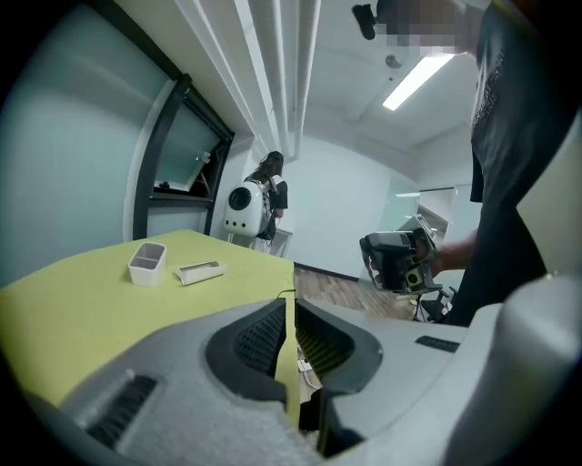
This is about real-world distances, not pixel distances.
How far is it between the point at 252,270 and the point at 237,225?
18.94 inches

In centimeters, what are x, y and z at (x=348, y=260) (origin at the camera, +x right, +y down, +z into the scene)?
(115.1, 57.6, 256.7)

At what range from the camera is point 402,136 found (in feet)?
7.077

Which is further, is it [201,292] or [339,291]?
[339,291]

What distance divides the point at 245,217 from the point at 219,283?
596 mm

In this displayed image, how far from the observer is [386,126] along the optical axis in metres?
2.056

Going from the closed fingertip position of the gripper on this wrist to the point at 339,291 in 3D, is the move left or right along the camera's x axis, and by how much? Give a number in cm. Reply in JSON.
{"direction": "right", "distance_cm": 80.1}

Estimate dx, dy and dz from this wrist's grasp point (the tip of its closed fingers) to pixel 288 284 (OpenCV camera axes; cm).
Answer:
(-1.6, 17.8, 47.0)

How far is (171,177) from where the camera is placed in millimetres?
1060

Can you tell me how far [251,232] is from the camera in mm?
988

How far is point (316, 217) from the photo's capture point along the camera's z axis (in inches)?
96.98

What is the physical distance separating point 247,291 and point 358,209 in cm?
252.2

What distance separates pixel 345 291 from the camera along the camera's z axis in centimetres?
211.9

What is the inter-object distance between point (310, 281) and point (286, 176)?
189.2cm

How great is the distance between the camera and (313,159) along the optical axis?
2328 millimetres

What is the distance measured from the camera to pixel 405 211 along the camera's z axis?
239.4 cm

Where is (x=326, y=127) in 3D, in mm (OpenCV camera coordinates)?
(700, -2000, 2231)

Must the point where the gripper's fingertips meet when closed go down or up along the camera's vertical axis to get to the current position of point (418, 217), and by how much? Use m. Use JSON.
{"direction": "up", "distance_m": 0.082}

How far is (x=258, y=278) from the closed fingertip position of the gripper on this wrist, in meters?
0.493

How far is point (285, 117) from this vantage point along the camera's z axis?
4.017ft

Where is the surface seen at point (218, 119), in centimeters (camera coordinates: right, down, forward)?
(-70.3, -109.9, 103.3)

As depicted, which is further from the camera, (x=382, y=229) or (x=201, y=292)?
(x=382, y=229)

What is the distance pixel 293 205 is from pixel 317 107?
2.081m

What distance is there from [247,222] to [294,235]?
160.9 centimetres

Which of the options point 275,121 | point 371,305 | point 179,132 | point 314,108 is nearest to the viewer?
point 179,132

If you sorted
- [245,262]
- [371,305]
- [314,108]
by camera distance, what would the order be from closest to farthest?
[245,262], [371,305], [314,108]

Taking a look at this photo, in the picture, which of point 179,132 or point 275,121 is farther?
point 275,121
